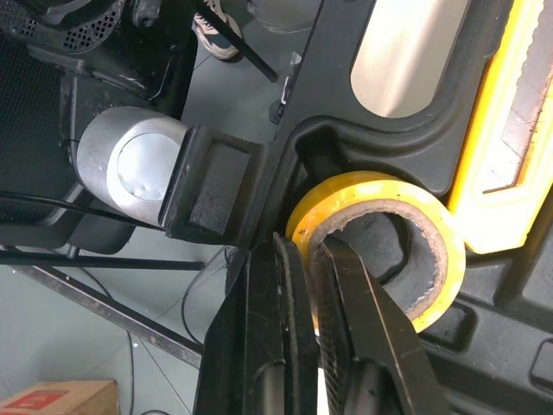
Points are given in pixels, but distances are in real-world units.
1. Based on this photo, what's the distance between pixel column 368, row 253 and pixel column 390, row 156?
Just about 0.031 metres.
2. Distance from camera: which is greater, pixel column 443, row 386 or pixel column 94, row 81?
That's pixel column 94, row 81.
3. Estimate depth: pixel column 390, row 156.
About 0.099 metres.
4. distance from camera to pixel column 537, row 107?
The depth is 0.093 metres.
5. Report the depth difference of pixel column 144, row 80 with respect to pixel column 486, row 38.
Pixel column 144, row 80 is 0.179 metres farther back.
